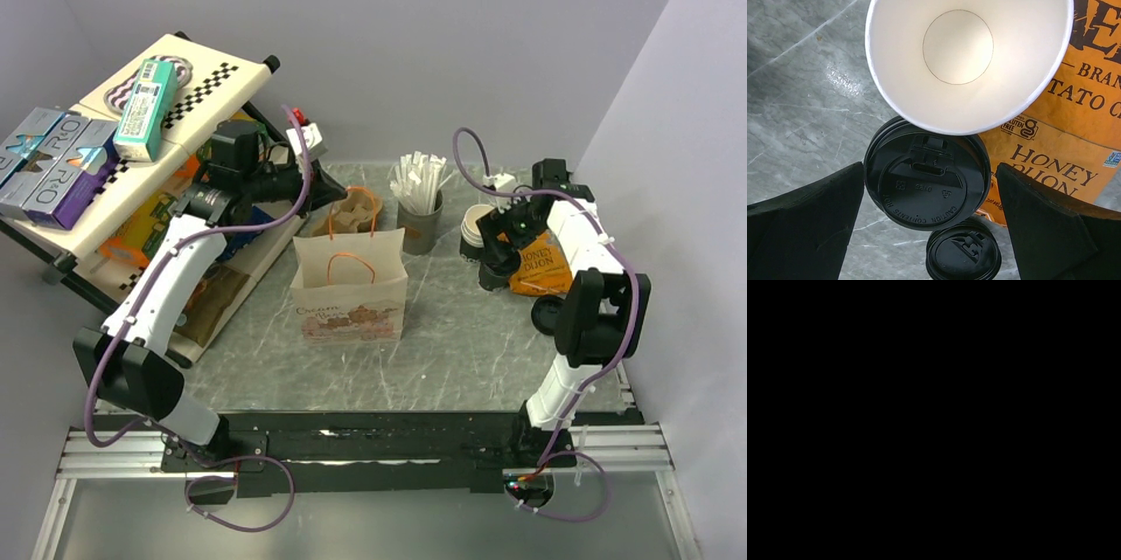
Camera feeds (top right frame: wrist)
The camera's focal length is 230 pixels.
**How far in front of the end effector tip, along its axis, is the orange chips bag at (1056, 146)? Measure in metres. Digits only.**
0.055

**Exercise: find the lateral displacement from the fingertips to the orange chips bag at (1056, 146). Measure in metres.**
right: 0.120

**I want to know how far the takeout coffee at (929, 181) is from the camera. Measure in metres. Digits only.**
0.154

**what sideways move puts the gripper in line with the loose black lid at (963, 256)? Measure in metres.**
right: 0.037

